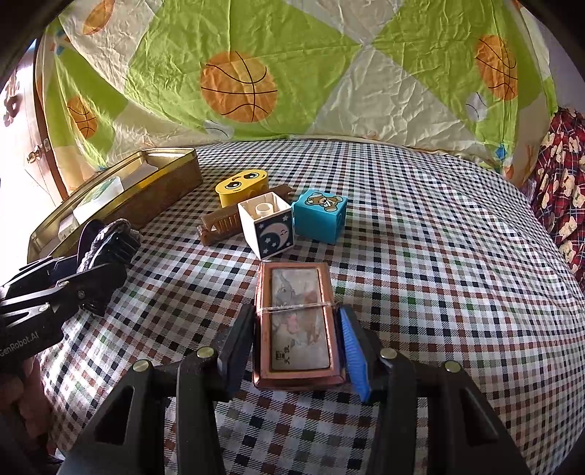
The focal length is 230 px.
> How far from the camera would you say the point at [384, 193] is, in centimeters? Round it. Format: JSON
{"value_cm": 25}
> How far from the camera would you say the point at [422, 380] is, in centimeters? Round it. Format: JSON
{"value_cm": 6}
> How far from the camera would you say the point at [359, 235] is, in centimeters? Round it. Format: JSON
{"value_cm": 20}
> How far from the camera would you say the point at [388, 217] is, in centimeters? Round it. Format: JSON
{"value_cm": 22}
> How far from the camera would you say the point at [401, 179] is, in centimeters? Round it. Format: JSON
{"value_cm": 28}
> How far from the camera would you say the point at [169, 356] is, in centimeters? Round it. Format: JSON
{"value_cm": 12}
